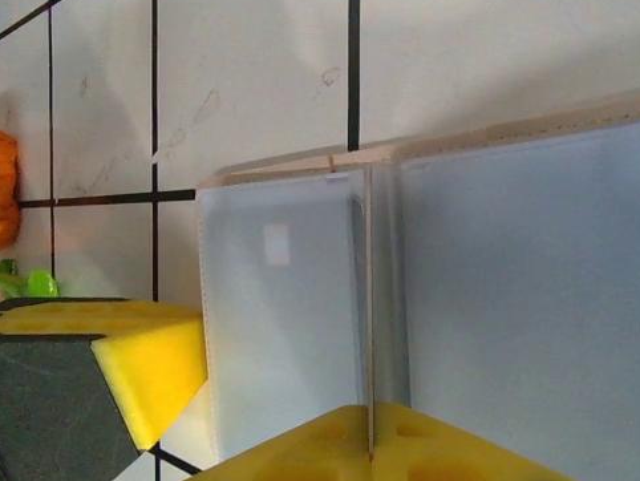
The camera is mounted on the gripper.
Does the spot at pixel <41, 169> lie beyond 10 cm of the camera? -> Yes.
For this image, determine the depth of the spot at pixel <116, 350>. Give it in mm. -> 144 mm.
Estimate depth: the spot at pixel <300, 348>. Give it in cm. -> 14.0 cm.
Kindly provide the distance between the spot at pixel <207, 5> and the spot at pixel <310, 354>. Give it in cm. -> 12.3 cm.
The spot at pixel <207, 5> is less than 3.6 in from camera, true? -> No.
